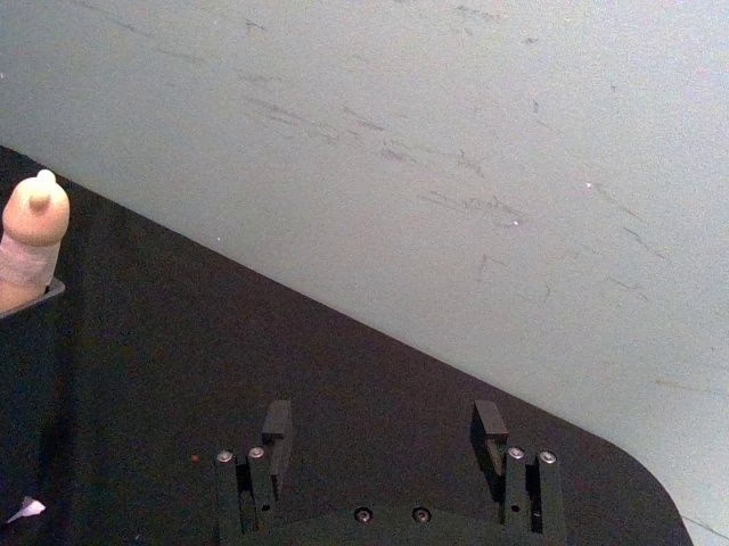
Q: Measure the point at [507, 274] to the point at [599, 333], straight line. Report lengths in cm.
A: 9.8 centimetres.
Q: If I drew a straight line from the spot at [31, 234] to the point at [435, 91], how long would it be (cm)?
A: 31.1 centimetres.
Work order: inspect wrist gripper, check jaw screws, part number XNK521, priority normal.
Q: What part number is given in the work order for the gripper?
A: XNK521
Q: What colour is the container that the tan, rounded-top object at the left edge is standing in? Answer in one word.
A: Black
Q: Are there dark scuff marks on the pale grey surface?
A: Yes, there are several.
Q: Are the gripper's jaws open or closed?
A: The gripper's jaws are open.
